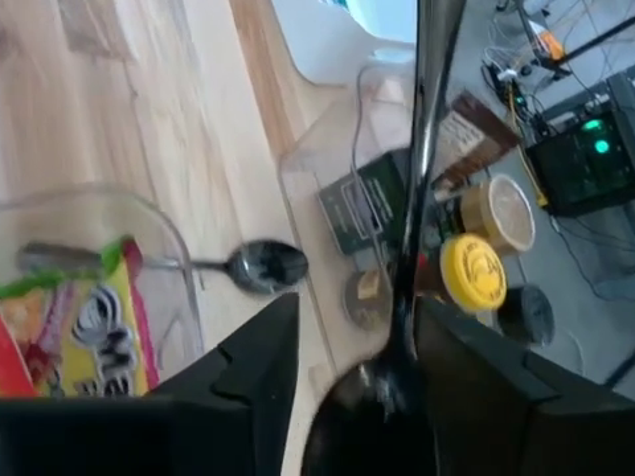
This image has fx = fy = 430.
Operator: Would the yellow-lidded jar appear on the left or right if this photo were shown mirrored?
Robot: left
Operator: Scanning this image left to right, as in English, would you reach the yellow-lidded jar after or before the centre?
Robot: after
